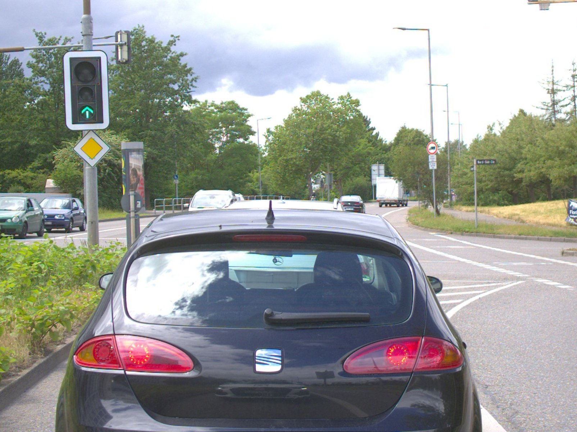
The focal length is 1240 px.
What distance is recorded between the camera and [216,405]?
450cm

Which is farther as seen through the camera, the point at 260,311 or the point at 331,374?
the point at 260,311

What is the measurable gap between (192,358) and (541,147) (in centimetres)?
7672

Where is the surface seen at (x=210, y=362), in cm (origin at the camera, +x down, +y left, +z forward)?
(55, 29, 461)

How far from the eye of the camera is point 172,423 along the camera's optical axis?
463 centimetres

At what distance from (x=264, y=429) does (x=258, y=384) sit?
165mm

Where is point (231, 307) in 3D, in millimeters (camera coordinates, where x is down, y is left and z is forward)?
(397, 248, 5376)

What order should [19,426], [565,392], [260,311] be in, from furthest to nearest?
[565,392] > [19,426] > [260,311]

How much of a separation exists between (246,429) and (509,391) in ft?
18.7

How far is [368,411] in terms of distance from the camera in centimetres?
461

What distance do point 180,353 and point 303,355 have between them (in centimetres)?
45

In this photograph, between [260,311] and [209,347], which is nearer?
[209,347]

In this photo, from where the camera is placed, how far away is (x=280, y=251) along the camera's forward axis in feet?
16.3

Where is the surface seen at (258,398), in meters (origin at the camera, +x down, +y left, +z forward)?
(0.66, 0.11, 4.51)

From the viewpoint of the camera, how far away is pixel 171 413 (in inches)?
179

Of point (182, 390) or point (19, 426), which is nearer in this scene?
point (182, 390)

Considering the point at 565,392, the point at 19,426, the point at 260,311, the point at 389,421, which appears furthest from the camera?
the point at 565,392

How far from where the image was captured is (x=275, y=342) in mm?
4601

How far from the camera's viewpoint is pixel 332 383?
4.59 metres

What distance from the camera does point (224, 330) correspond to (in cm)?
507

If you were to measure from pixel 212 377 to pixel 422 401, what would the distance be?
795mm

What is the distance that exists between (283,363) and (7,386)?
4808mm

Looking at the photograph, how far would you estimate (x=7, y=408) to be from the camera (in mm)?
8463
